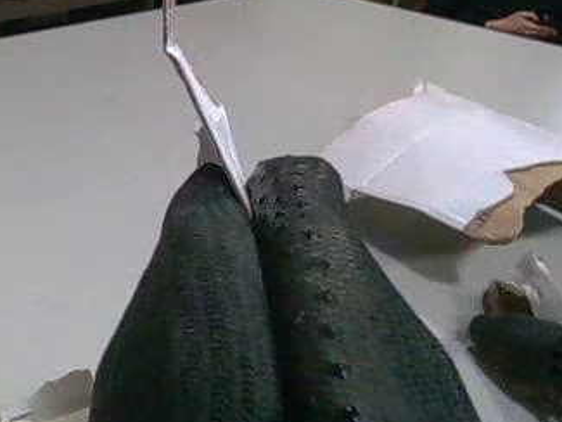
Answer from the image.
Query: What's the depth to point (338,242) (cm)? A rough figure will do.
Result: 7 centimeters.
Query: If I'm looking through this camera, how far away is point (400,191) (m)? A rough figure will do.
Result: 0.43 meters.
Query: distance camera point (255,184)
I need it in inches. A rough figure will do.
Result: 4 inches.
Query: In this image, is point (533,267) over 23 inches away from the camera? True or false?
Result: False.
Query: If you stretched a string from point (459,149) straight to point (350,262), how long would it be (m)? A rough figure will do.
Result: 0.40 meters.
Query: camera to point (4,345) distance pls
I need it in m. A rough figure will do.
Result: 0.31 meters.
